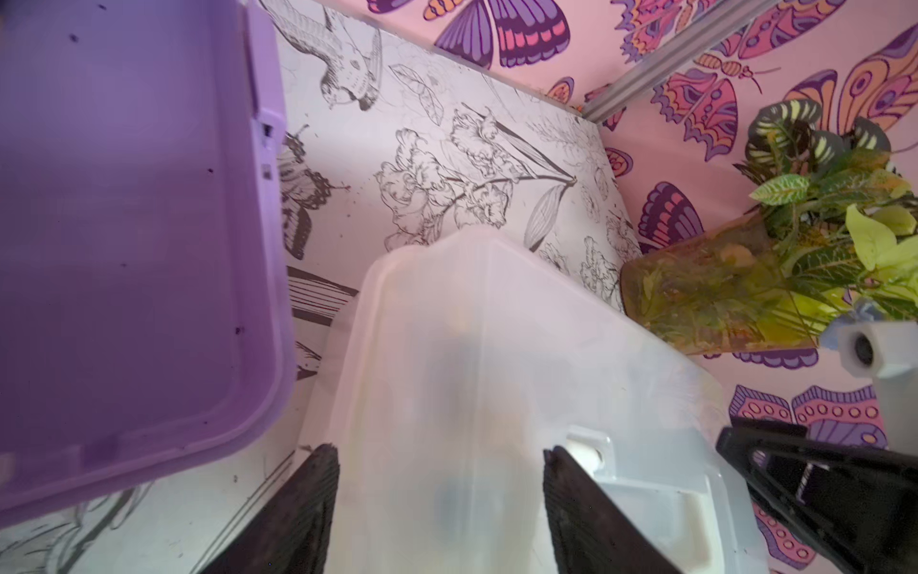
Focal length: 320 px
### What's the lateral misalignment of the purple toolbox seen at (124,224) relative to the jaws? Roughly is fine.
Left 0.15 meters

### Determine if the end effector, advanced 0.07 meters along its pointing direction, would still be short of the purple toolbox seen at (124,224).
Yes

### Up or down, in the image from the gripper's camera, to point the fingers at the purple toolbox seen at (124,224)?
Up

